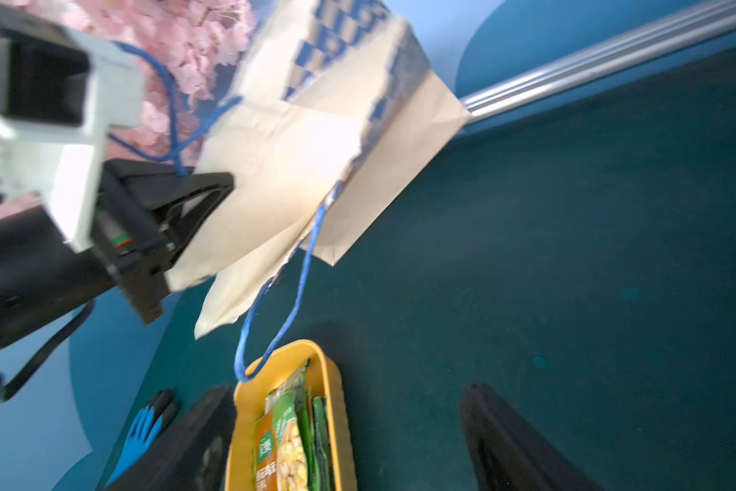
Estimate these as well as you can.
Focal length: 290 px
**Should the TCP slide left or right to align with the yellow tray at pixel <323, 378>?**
Going by the photo, left.

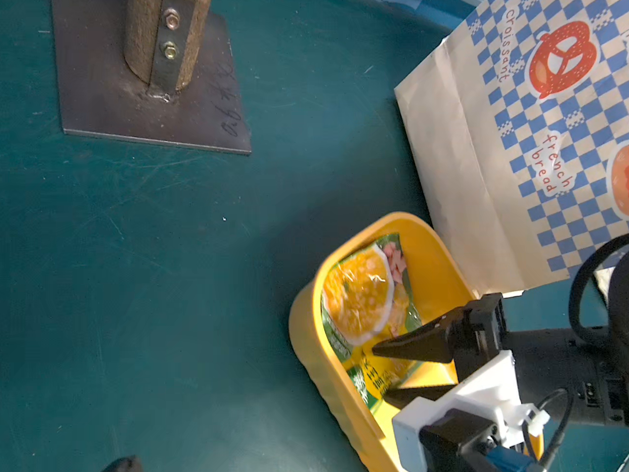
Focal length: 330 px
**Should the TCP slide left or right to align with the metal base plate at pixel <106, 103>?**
Going by the photo, left.

